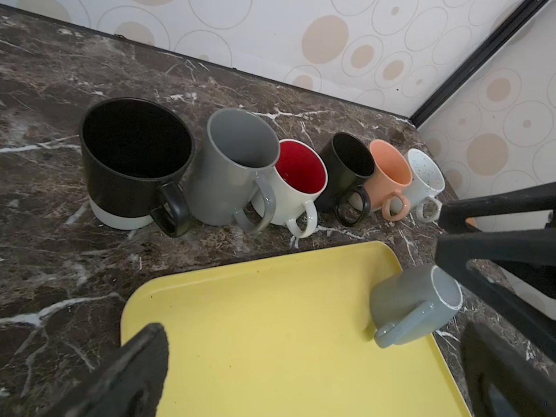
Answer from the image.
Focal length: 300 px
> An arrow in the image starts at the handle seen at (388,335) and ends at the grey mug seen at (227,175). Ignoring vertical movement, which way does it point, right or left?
left
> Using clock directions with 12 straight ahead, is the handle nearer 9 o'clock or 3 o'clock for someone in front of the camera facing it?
9 o'clock
